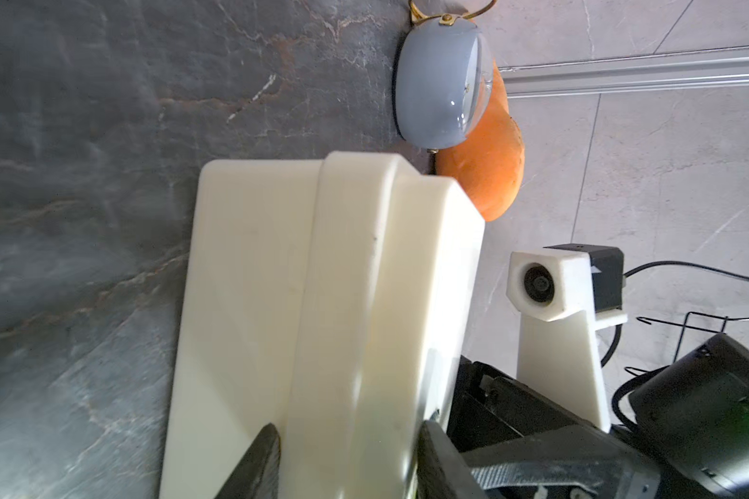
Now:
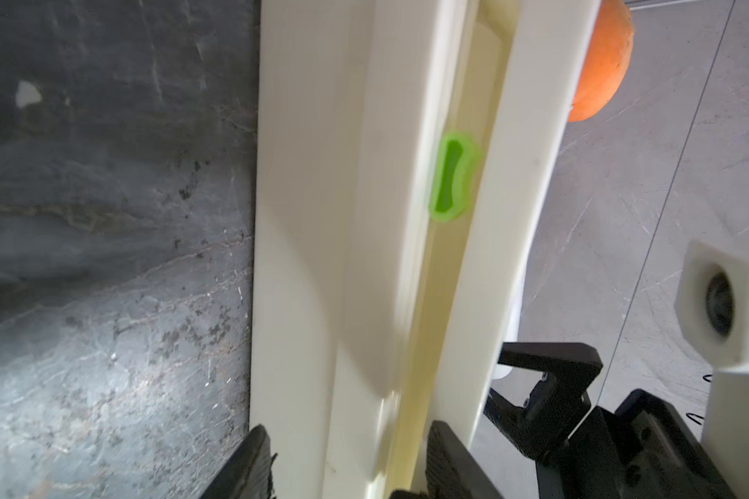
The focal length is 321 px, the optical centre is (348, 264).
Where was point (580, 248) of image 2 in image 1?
[501, 308]
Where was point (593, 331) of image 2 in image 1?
hidden
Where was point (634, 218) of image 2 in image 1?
hidden
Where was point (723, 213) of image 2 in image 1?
hidden
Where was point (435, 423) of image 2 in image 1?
on the gripper
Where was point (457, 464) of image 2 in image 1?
on the gripper
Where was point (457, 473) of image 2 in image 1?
on the gripper
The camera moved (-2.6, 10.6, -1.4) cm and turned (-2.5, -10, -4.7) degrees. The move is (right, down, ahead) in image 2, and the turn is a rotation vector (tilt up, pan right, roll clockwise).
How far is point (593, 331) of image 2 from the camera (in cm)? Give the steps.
Same point in image 1: hidden, so can't triangulate
Estimated depth ≈ 55.3 cm
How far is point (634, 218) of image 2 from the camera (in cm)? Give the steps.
Same point in image 1: hidden, so can't triangulate
Estimated depth ≈ 51.3 cm
